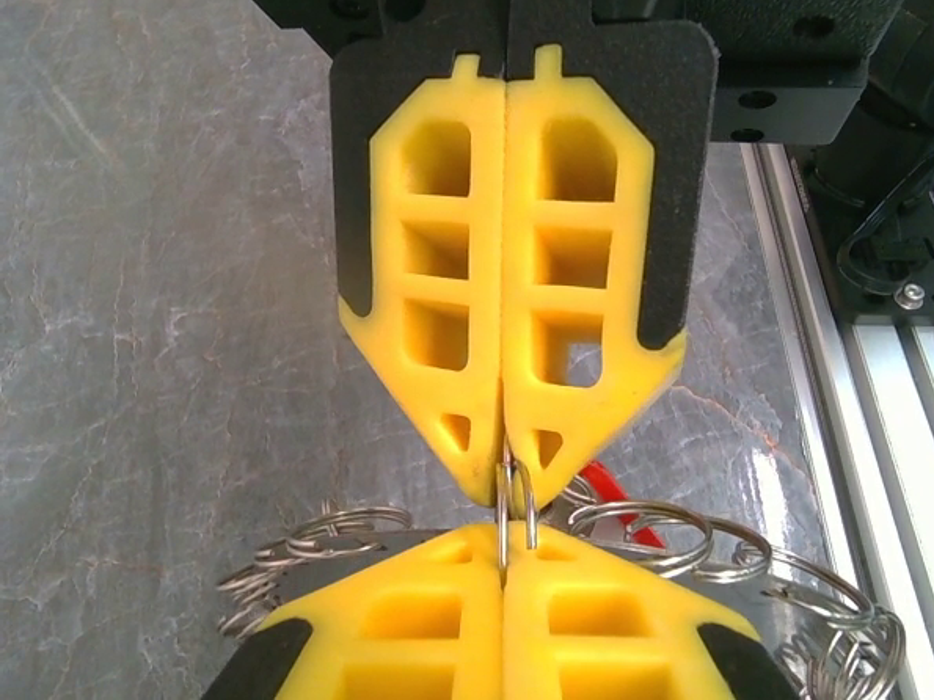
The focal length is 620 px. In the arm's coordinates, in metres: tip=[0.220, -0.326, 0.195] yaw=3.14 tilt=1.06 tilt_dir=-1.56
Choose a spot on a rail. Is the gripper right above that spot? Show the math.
Rail: pixel (911, 418)
Where the gripper would land: (522, 676)
Gap right in the image ≈ 0.189 m
Gap up in the image ≈ 0.106 m
Image right, in the arm's axes = (cos(yaw), sin(yaw)) = (cos(3.14), sin(3.14)) = (-1.000, 0.002)
Image up, in the arm's axes = (-sin(yaw), cos(yaw)) = (-0.002, -1.000)
Move = gap right × image right + gap up × image up = 0.189 × (-1.000, 0.002) + 0.106 × (-0.002, -1.000) = (-0.189, -0.106) m
Goal = tip + move = (0.220, -0.326) + (-0.189, -0.106) = (0.031, -0.432) m
Length of the move = √((-0.189)² + (-0.106)²) = 0.217 m
Lined up (within 0.02 m)? 0.217 ≥ 0.02, so no
